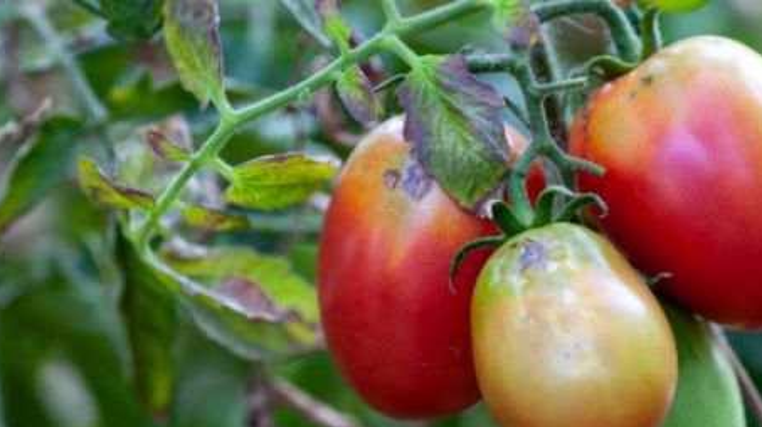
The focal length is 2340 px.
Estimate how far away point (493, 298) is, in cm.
48.5
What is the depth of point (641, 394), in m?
0.475
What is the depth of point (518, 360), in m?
0.475
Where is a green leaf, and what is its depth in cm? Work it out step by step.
Pixel: (147, 328)
Endpoints: (127, 241), (162, 414)
Size in the image = sqrt((162 - 127)^2 + (414 - 241)^2) = 177 px
Physical size: about 4.7 cm
Depth = focal length * physical size / size in the image = 2340 * 4.7 / 177 = 62.1 cm
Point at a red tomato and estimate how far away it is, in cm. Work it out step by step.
Pixel: (399, 283)
Endpoints: (382, 125), (416, 414)
Size in the image = sqrt((416 - 382)^2 + (414 - 125)^2) = 291 px
Physical size: about 6.4 cm
Depth = focal length * physical size / size in the image = 2340 * 6.4 / 291 = 51.5 cm
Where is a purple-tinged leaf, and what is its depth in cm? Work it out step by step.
Pixel: (243, 300)
Endpoints: (150, 256), (318, 340)
Size in the image = sqrt((318 - 150)^2 + (340 - 256)^2) = 188 px
Physical size: about 4.7 cm
Depth = focal length * physical size / size in the image = 2340 * 4.7 / 188 = 58.5 cm
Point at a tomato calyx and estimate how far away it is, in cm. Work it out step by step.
Pixel: (522, 224)
Endpoints: (451, 259), (596, 194)
Size in the image = sqrt((596 - 451)^2 + (259 - 194)^2) = 159 px
Physical size: about 3.4 cm
Depth = focal length * physical size / size in the image = 2340 * 3.4 / 159 = 50.0 cm
